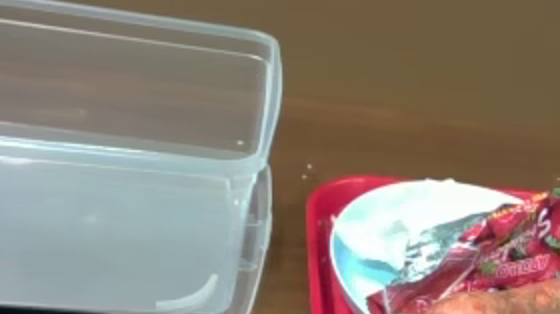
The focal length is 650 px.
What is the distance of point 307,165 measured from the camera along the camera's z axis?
0.511 meters

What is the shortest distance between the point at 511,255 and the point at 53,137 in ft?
1.041

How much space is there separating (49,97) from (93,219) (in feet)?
0.342

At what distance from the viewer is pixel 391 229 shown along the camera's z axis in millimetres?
364

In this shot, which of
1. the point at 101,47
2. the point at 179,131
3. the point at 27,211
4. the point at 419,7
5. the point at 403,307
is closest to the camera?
the point at 403,307

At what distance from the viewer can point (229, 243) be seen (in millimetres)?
404

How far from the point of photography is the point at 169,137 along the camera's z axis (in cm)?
49.0

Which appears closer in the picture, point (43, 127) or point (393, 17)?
point (43, 127)

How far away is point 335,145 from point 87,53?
0.654ft

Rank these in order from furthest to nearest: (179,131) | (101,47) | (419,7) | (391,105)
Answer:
(391,105)
(419,7)
(179,131)
(101,47)

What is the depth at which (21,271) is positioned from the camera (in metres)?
0.371

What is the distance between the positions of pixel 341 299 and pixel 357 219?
5.3 centimetres

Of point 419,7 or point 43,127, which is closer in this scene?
point 43,127

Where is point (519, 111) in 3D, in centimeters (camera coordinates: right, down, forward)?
(23.9, -4.7, 62.2)

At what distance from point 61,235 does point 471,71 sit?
1.273 ft

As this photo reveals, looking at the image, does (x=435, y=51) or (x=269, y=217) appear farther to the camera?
(x=435, y=51)

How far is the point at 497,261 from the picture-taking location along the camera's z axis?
34.9cm

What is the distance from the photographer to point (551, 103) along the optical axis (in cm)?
61.5

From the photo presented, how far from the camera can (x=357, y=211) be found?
1.327 ft

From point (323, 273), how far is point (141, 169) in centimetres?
13.1

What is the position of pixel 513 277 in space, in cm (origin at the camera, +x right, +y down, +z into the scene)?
(13.3, 6.9, 35.2)

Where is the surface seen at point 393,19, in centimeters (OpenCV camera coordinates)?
(10.4, -12.5, 58.6)

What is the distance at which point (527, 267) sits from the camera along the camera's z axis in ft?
1.169
